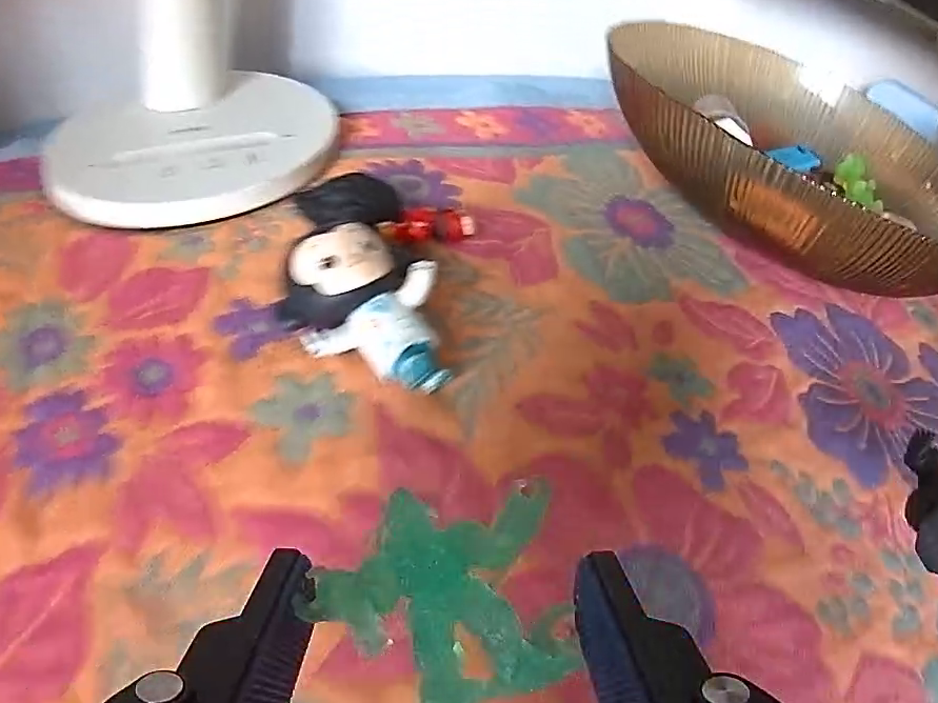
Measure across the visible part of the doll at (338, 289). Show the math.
True size ≈ 4.9 cm
Opposite edges: (285, 297), (435, 276)
Apparent size = √((435 - 285)² + (297 - 276)²) = 151 px
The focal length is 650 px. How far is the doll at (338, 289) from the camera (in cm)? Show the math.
Distance from the camera = focal length · true size / apparent size = 650 · 4.9 / 151 = 21.1 cm
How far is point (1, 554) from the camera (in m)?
0.150
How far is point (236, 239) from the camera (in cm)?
25.6
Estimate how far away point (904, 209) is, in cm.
34.7
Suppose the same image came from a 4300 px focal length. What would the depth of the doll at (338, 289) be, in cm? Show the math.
Distance from the camera = focal length · true size / apparent size = 4300 · 4.9 / 151 = 139.5 cm
